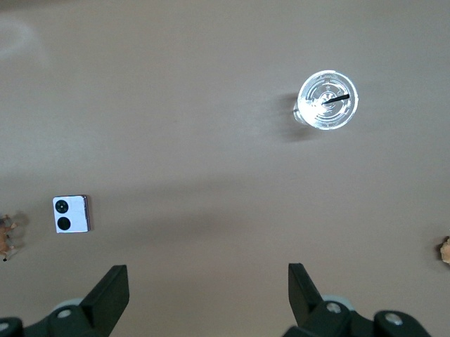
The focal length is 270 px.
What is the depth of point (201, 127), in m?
0.60
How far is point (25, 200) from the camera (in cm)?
63.8
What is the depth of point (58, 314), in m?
0.10
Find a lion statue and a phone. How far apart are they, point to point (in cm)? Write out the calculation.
Lion statue: pixel (4, 236), depth ≈ 62.2 cm
Phone: pixel (71, 214), depth ≈ 61.6 cm
Difference in the image plane ≈ 16.6 cm
Depth difference = 62.2 - 61.6 = 0.6 cm
Straight-line distance = √(difference in the image plane² + depth difference²) = √(16.6² + 0.6²) = 16.6 cm
